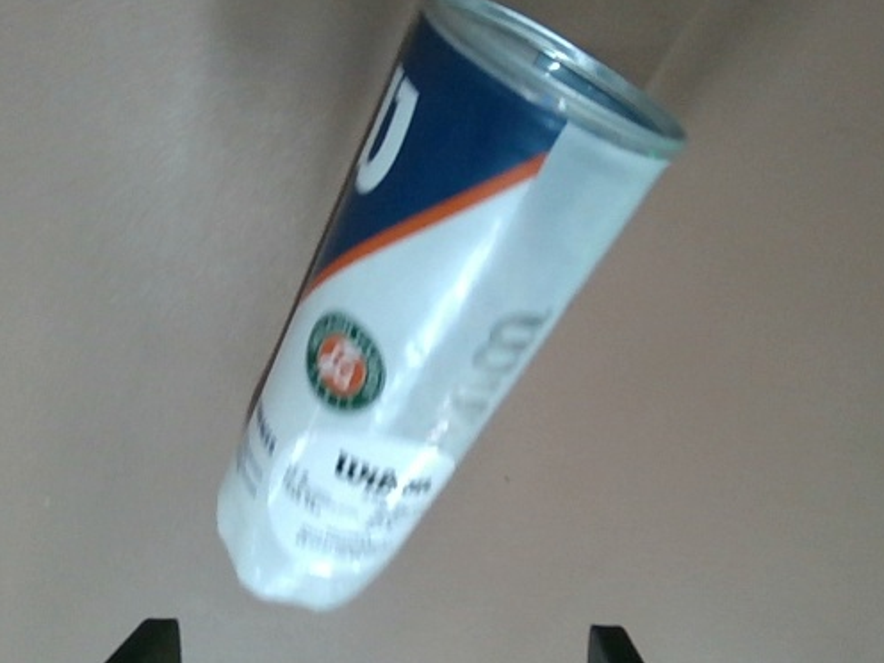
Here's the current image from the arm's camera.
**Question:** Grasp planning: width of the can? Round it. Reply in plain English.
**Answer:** Roughly 7 cm.

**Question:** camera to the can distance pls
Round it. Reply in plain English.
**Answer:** Somewhere near 16 cm.

